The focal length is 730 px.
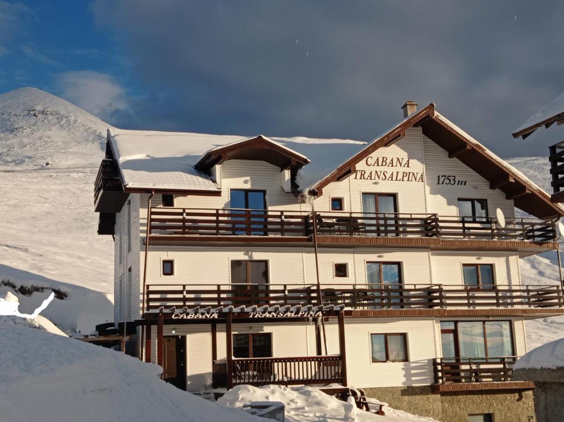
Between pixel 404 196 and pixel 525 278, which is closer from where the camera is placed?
pixel 404 196

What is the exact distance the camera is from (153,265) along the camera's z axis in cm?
2686

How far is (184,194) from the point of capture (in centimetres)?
2698

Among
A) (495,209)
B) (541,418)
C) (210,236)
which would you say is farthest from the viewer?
(495,209)

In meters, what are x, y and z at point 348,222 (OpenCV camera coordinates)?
(2.62, 0.47, 28.98)

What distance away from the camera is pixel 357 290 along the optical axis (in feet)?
89.8

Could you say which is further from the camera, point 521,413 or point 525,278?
point 525,278

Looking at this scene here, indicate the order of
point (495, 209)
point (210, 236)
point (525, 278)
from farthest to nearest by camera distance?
point (525, 278) → point (495, 209) → point (210, 236)

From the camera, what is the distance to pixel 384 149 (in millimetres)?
30625

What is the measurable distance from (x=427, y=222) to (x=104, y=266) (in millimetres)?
31862

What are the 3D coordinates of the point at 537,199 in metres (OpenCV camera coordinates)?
(10.91, -0.47, 31.27)

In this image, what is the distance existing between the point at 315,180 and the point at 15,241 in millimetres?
34166

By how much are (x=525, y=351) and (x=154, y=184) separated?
16410 millimetres

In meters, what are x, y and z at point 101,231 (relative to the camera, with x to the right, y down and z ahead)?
(-9.17, 1.04, 37.28)

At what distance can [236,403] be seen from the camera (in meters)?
20.3

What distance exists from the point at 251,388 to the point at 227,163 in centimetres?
1005

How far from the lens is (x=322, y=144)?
109 feet

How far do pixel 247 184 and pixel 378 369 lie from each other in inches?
346

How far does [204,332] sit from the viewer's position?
1062 inches

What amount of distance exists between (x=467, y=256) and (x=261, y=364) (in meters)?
10.9

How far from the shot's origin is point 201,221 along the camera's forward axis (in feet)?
87.7

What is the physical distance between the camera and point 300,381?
2456 cm

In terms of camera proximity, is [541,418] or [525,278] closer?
[541,418]
